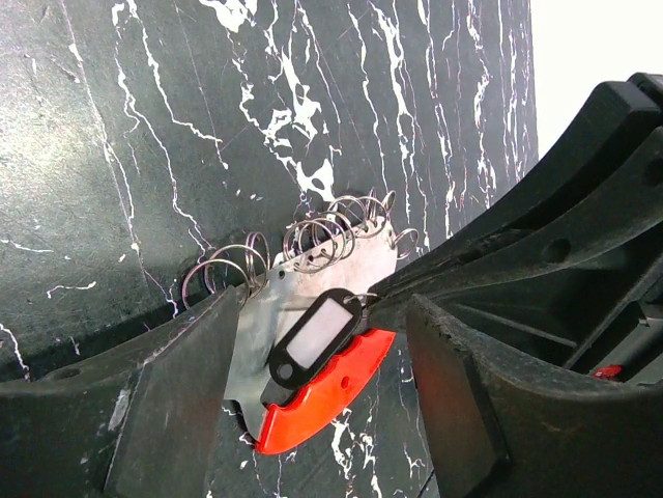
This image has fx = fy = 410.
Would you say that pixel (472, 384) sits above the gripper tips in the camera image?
No.

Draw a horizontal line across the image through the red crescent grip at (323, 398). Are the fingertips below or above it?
The fingertips appear above the red crescent grip at (323, 398) in the image.

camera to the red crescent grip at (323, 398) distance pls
Its depth is about 19.6 centimeters.

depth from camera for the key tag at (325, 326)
That's 17.2 centimeters.

